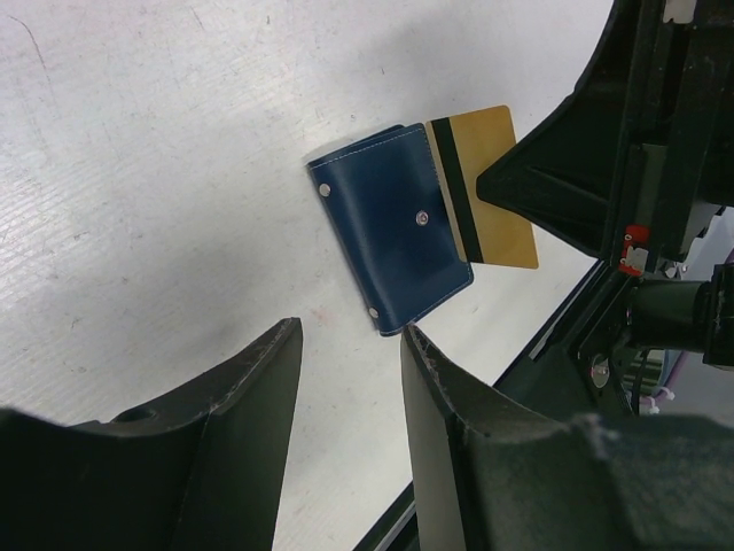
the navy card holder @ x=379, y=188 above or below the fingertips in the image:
above
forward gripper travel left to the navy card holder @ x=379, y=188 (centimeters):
11.3
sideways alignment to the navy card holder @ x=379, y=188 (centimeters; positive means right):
1.1
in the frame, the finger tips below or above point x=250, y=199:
below
